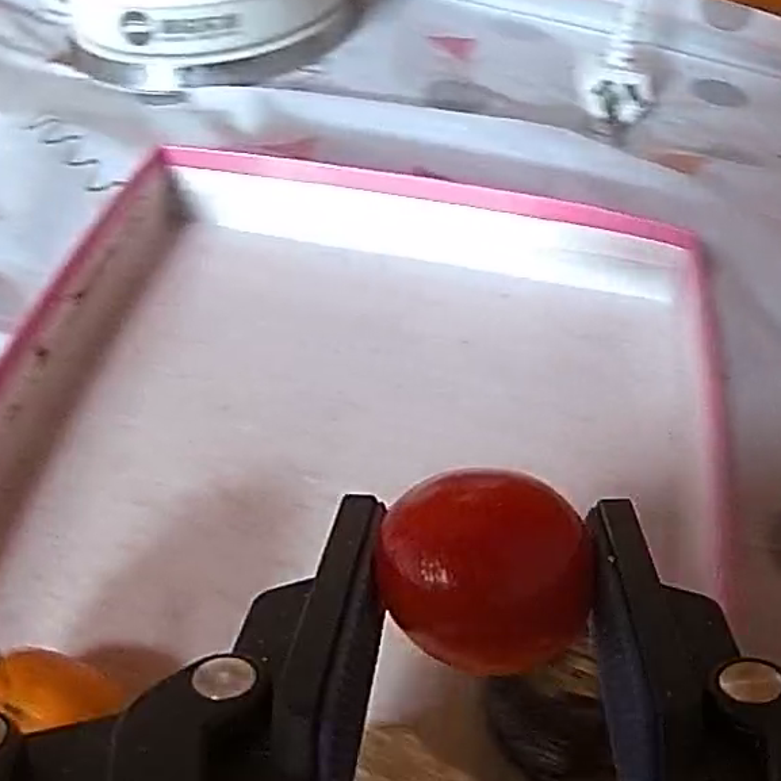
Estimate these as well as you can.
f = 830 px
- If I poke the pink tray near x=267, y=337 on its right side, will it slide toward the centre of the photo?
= no
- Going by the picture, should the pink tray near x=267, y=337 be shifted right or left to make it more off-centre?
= left
